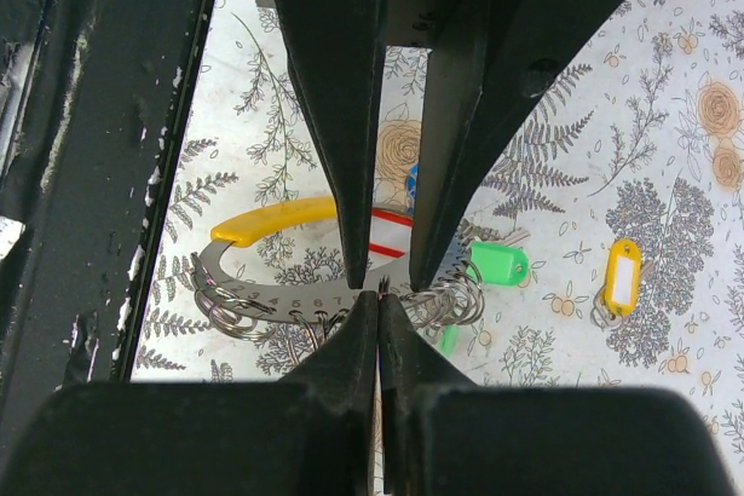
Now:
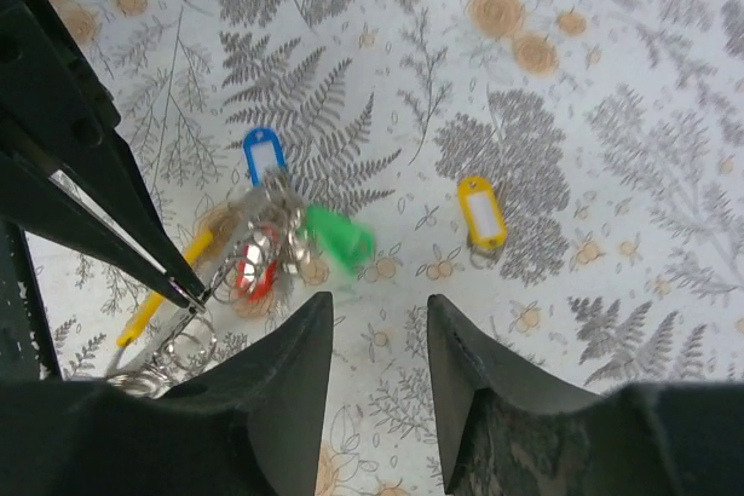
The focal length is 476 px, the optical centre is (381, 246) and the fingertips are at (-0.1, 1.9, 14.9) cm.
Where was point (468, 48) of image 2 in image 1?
[683, 127]
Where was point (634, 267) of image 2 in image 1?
[703, 398]
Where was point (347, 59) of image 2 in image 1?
[588, 66]
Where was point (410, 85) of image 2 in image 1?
[624, 126]
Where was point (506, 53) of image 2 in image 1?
[708, 152]
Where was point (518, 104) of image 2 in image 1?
[694, 202]
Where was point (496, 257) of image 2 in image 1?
[611, 323]
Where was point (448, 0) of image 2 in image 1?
[690, 73]
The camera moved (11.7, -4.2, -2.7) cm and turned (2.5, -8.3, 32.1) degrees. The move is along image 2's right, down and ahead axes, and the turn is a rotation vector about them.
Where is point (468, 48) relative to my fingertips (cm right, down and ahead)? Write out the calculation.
In image 1: (683, 127)
Lens distortion: small
Without the rotation = (683, 127) rotated by (-2.5, 8.3, -32.1) degrees = (662, -34)
Disparity in x = 662 - 468 = 194 px
Pixels from centre = 662 - 381 = 281 px
Depth = (focal length × move right - pixels from centre × move ahead) / disparity = (476 × 11.7 - 281 × (-2.7)) / 194 = (5569.2 - (-758.7)) / 194 = 6327.9 / 194 = 32.6 cm
Right of the camera = (x - centre x) × depth / focal length = (468 - 381) × 32.6 / 476 = 6.0 cm
Down from the camera = (y - centre y) × depth / focal length = (48 - 246) × 32.6 / 476 = -13.6 cm
Offset = (right, down, depth) - fingertips = (6.0, -13.6, 32.6) - (-0.1, 1.9, 14.9) = (6.1, -15.5, 17.7) cm
Would the fingertips close on that exact spot? no
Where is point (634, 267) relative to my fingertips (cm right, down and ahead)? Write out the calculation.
In image 1: (703, 398)
Lens distortion: small
Without the rotation = (703, 398) rotated by (-2.5, 8.3, -32.1) degrees = (859, 198)
Disparity in x = 859 - 634 = 225 px
Pixels from centre = 859 - 381 = 478 px
Depth = (focal length × move right - pixels from centre × move ahead) / disparity = (476 × 11.7 - 478 × (-2.7)) / 225 = (5569.2 - (-1290.6)) / 225 = 6859.8 / 225 = 30.5 cm
Right of the camera ≈ 16.4 cm
Down from the camera ≈ 1.4 cm
Offset = (right, down, depth) - fingertips = (16.4, 1.4, 30.5) - (-0.1, 1.9, 14.9) = (16.5, -0.5, 15.6) cm
Would the fingertips close on that exact spot? no
